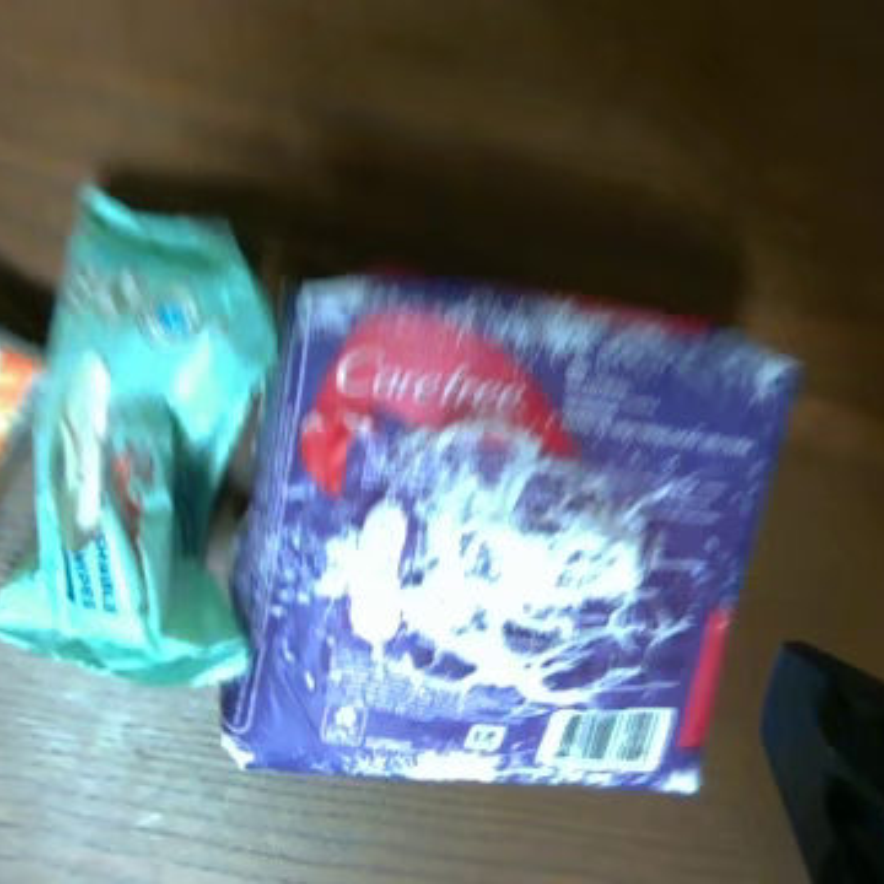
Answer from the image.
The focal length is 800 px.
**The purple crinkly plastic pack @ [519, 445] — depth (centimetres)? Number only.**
17.8

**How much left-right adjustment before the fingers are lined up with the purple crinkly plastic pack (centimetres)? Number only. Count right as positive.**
4.0

